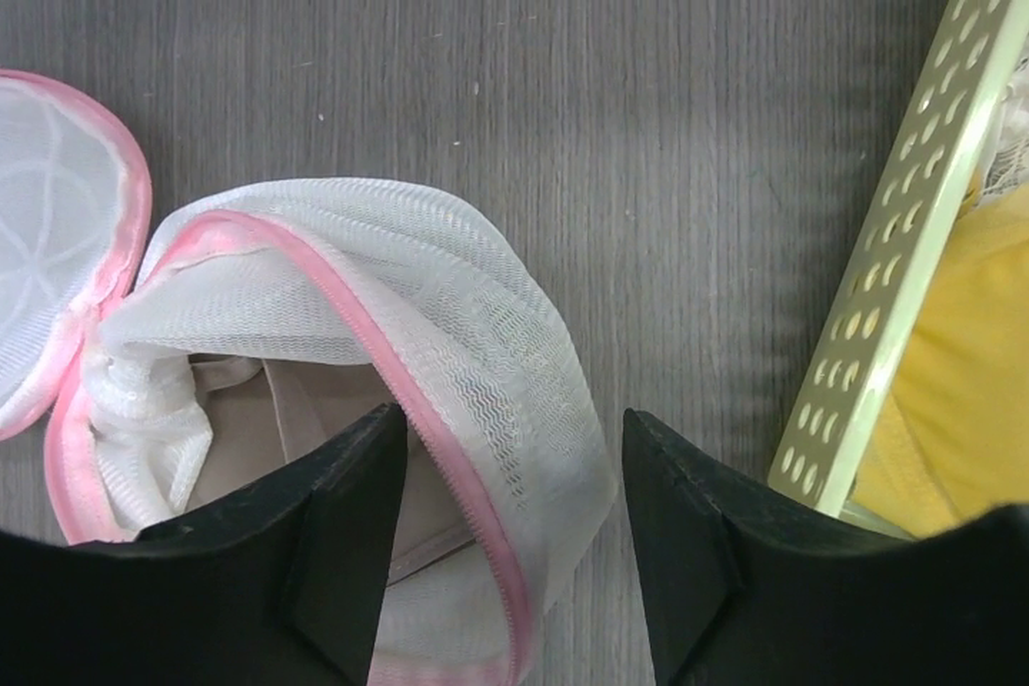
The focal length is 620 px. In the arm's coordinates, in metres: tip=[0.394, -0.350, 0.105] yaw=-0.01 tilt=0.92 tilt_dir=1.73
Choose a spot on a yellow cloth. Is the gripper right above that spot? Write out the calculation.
Yellow cloth: pixel (1005, 413)
Where the gripper would land: (512, 420)
Error right in the image ≈ 0.129 m
Error up in the image ≈ 0.000 m
Image right, in the arm's axes = (cos(yaw), sin(yaw)) = (cos(-0.01), sin(-0.01)) = (1.000, -0.010)
Image up, in the arm's axes = (-sin(yaw), cos(yaw)) = (0.010, 1.000)
Move = error right × image right + error up × image up = 0.129 × (1.000, -0.010) + 0.000 × (0.010, 1.000) = (0.129, -0.001) m
Goal = tip + move = (0.394, -0.350) + (0.129, -0.001) = (0.523, -0.351) m
Distance to move = √(0.129² + (-0.001)²) = 0.129 m
Lined up (within 0.02 m)? 0.129 ≥ 0.02, so no
